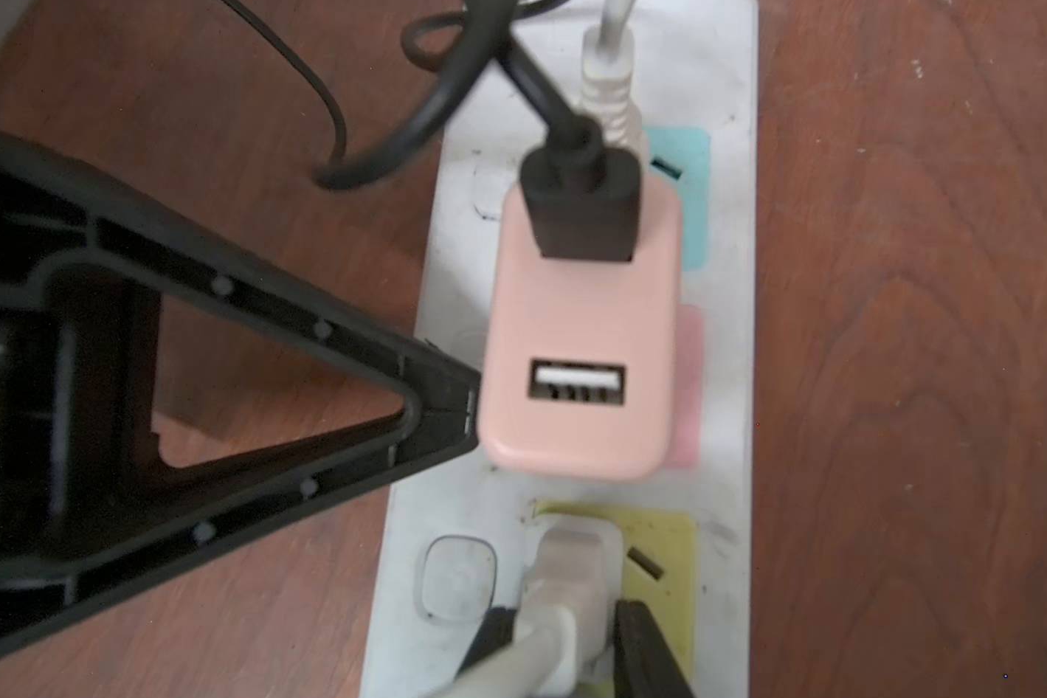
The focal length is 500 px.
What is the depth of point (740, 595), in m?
0.099
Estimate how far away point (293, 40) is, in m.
0.169
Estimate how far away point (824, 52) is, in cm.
15.5
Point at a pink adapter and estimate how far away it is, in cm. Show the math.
Position in the image: (577, 373)
Edge pixels: (490, 318), (675, 328)
Span in the image = √((675 − 490)² + (328 − 318)²) = 185 px
Real span ≈ 2.4 cm
Distance from the camera = focal length × real span ÷ span in the image = 500 × 2.4 ÷ 185 = 6.5 cm
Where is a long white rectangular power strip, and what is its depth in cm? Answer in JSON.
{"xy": [464, 509], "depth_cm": 10.6}
